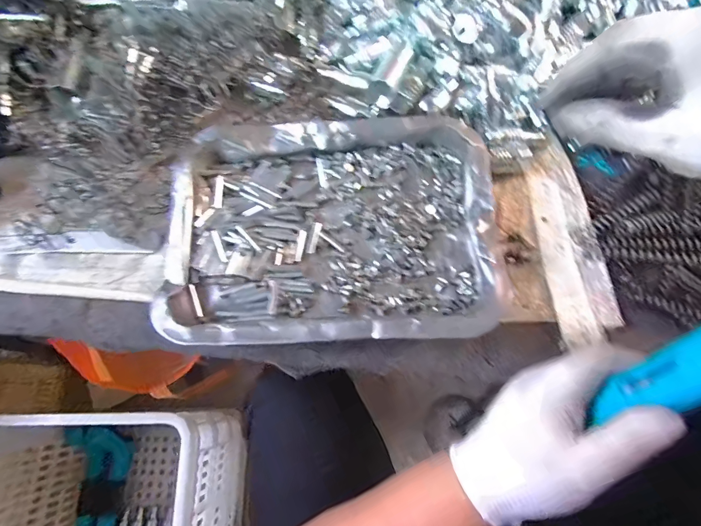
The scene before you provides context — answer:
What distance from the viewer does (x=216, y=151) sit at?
0.33m

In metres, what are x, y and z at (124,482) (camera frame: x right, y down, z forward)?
(-0.473, 0.461, 0.787)

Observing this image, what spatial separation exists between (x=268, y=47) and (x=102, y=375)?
1.686 feet

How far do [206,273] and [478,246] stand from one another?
209 millimetres

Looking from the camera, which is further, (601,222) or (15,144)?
(15,144)

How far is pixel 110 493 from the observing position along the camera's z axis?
77.6 cm

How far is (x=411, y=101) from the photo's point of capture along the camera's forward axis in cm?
34.0

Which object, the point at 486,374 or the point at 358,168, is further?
the point at 358,168

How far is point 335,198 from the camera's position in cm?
32.0

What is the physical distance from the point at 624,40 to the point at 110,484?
1.04 m

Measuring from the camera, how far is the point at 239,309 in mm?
288

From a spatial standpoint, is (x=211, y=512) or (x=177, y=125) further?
(x=211, y=512)

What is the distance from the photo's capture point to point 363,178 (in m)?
0.32

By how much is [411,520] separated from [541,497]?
12.8 cm

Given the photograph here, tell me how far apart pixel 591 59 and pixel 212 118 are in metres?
0.28

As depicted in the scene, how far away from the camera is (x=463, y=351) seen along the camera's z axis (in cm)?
28.0

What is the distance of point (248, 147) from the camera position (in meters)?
0.33

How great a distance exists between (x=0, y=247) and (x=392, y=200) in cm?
33.7

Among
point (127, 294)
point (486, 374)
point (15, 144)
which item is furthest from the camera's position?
point (15, 144)

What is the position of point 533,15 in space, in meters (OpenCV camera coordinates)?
(0.170, -0.229, 0.347)

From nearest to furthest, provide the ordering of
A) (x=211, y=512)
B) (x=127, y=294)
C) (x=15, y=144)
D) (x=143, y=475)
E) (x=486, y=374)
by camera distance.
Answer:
(x=486, y=374) → (x=127, y=294) → (x=15, y=144) → (x=211, y=512) → (x=143, y=475)

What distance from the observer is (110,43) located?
13.94 inches

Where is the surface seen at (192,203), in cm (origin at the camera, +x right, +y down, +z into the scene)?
(-13.0, -4.9, 30.9)
